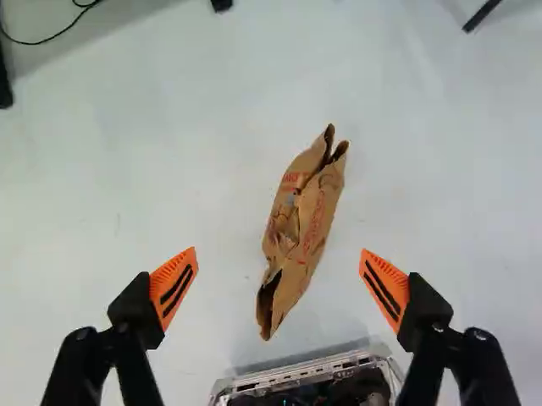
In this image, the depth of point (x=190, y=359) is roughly 700 millimeters.
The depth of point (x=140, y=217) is 688 millimeters.
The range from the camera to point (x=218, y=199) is 676 millimeters.
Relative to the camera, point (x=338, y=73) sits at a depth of 647 millimeters.
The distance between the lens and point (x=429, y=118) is 643 millimeters.
